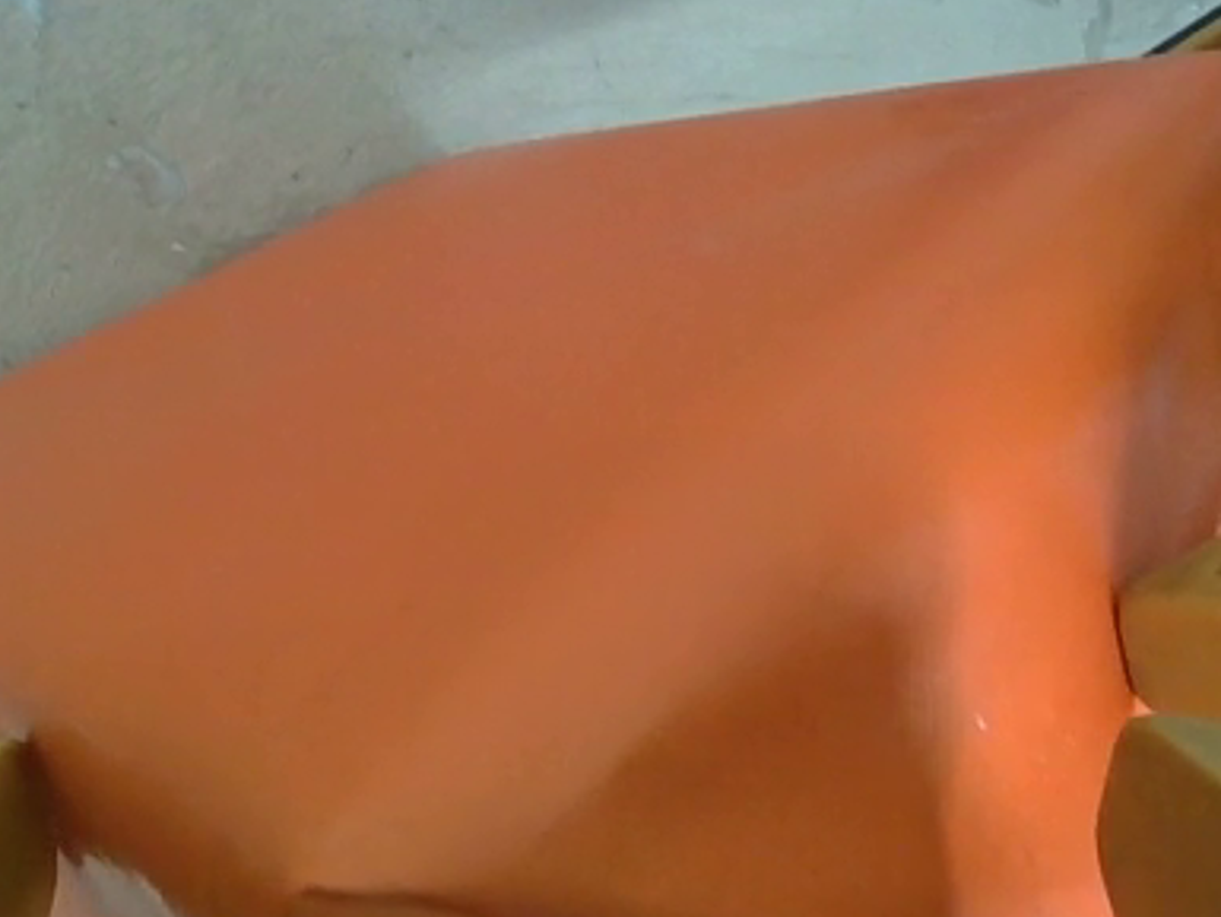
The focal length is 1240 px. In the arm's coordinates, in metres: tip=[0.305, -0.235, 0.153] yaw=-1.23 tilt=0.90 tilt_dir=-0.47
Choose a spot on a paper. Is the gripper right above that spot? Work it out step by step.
Paper: at (597, 528)
Where the gripper would land: (565, 779)
Gap right in the image ~ 0.001 m
Gap up in the image ~ 0.019 m
Image right, in the arm's axes = (cos(yaw), sin(yaw)) = (cos(-1.23), sin(-1.23)) = (0.334, -0.942)
Image up, in the arm's axes = (-sin(yaw), cos(yaw)) = (0.942, 0.334)
Move = gap right * image right + gap up * image up = 0.001 * (0.334, -0.942) + 0.019 * (0.942, 0.334) = (0.018, 0.005) m
Target = tip + move = (0.305, -0.235) + (0.018, 0.005) = (0.323, -0.230) m
Length of the move = sqrt(0.018**2 + 0.005**2) = 0.019 m
Lined up (within 0.02 m)? 0.019 < 0.02, so yes
